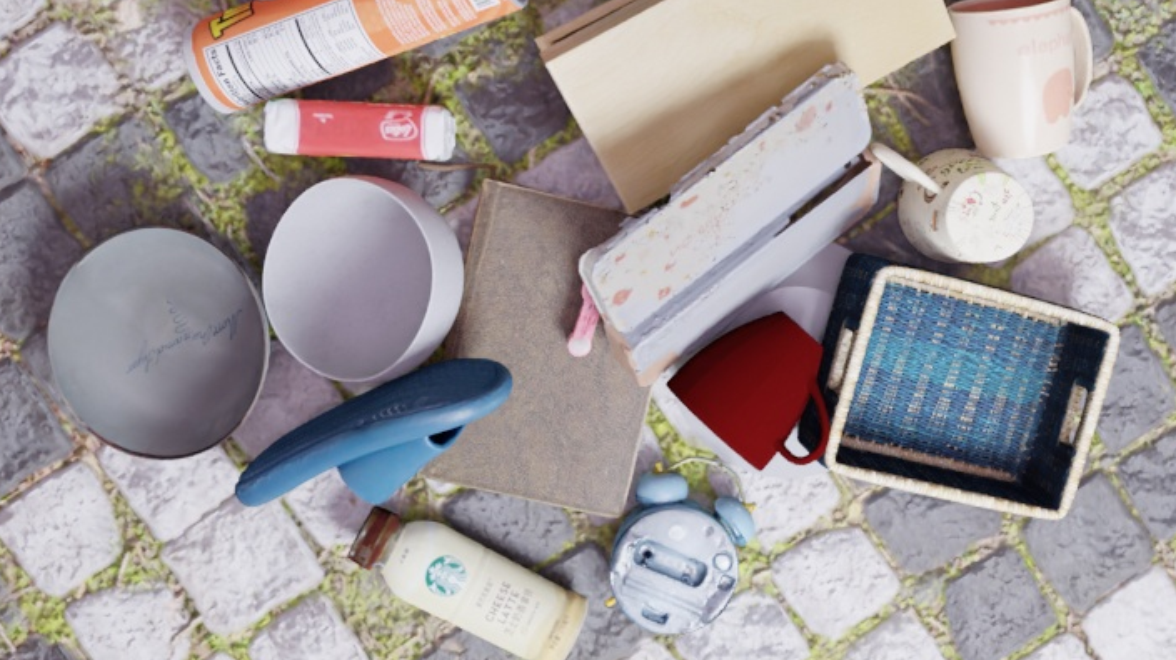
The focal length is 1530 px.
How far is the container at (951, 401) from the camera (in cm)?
104.7
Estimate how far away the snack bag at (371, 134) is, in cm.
99.6
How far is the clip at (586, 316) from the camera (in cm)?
101.9
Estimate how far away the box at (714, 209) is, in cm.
98.0
